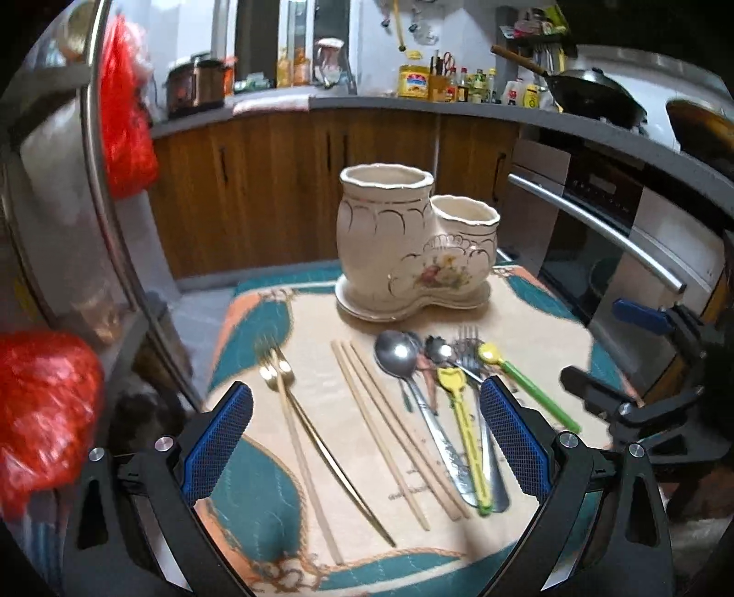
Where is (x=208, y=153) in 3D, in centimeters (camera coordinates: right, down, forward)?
(-58.9, -55.9, 82.2)

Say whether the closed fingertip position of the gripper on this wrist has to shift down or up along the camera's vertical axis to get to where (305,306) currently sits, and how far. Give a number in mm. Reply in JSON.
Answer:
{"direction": "up", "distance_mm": 31}

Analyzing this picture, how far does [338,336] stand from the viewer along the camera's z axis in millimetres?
287

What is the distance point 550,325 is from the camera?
0.302 metres

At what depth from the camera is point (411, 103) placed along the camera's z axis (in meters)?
0.853

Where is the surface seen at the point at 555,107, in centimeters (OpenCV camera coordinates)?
(83.9, -87.3, 81.7)

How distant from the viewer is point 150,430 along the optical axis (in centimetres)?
48.3

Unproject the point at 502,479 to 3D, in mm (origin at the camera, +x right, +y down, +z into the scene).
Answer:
(101, 131, 164)

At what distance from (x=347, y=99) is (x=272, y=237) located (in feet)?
2.053

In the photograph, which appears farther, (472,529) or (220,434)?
(472,529)

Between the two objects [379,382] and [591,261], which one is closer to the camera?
[379,382]

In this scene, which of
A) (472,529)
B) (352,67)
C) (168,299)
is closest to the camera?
(472,529)

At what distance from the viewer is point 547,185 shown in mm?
508

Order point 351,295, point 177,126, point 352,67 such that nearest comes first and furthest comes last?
point 351,295, point 177,126, point 352,67

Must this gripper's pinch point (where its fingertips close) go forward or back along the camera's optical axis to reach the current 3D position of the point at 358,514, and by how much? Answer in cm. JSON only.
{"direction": "forward", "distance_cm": 2.0}

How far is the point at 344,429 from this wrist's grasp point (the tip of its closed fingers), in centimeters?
9.9

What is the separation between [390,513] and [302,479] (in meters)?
0.066

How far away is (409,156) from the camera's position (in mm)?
1014

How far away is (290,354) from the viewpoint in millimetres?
265

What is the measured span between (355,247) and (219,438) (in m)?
0.196

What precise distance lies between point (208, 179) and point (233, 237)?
271mm

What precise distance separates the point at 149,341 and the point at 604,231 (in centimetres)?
85.2

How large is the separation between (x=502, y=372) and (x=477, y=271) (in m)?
0.104

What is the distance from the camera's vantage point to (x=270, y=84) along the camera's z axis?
1.124 meters

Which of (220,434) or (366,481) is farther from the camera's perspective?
(366,481)

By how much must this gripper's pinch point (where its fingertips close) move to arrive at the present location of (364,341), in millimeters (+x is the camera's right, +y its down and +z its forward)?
(-3, 3, 152)

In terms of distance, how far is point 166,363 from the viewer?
464 mm
